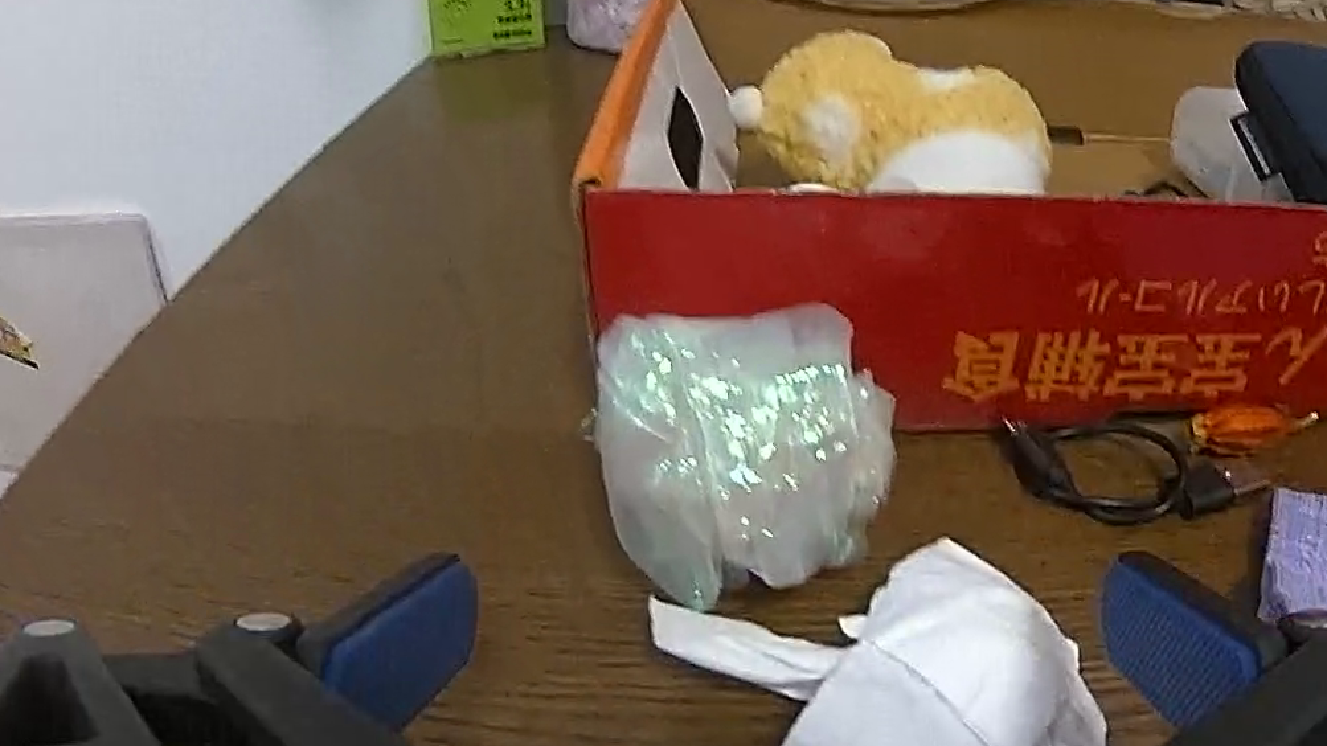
For which would a laser rangefinder at the camera measure a shorter light flight time: the crumpled white tissue or the yellow-and-white plush toy?

the crumpled white tissue

If the yellow-and-white plush toy is towed to the left on screen, is it being pulled toward the orange-wrapped sweet?

no

If this photo were mirrored left-to-right, would the iridescent green shimmer appear on the left or right of the orange-wrapped sweet?

right

Pulled directly away from the camera, would the iridescent green shimmer lead the way ahead of the yellow-and-white plush toy?

no

If y increases upward from the bottom of the image, is the y of the yellow-and-white plush toy minus the y of the iridescent green shimmer negative or positive?

positive

If you faced the camera, which of your ears, right or left, would be farther from the yellow-and-white plush toy?

right

